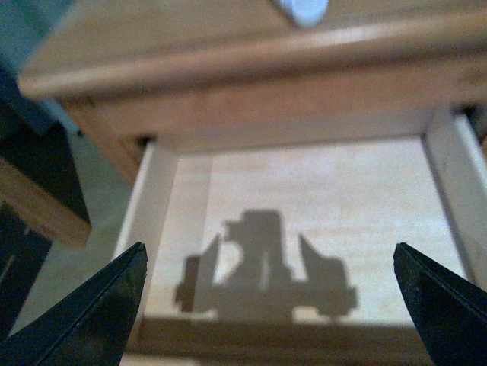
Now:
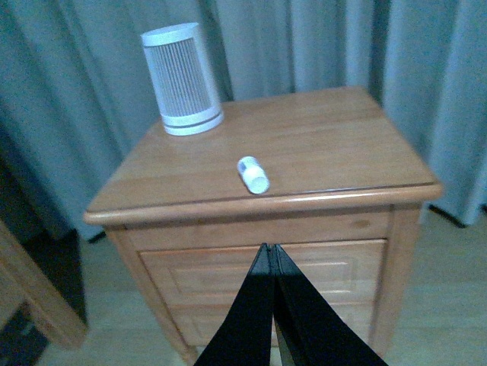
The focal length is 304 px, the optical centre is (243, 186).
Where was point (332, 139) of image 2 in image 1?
out of view
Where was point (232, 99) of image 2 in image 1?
out of view
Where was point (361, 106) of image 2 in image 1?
out of view
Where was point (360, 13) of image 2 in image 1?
out of view
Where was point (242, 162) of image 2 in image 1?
out of view
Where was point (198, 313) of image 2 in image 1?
hidden
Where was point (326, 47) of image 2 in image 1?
out of view
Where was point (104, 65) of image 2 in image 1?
out of view
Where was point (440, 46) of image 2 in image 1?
out of view
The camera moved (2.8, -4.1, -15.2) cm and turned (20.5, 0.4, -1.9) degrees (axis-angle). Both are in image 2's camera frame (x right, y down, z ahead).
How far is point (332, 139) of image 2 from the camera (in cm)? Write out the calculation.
Match in image 1: out of view, so can't triangulate
Estimated depth ≈ 49.4 cm
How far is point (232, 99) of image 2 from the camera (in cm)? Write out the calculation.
Match in image 1: out of view, so can't triangulate
Estimated depth ≈ 79.7 cm
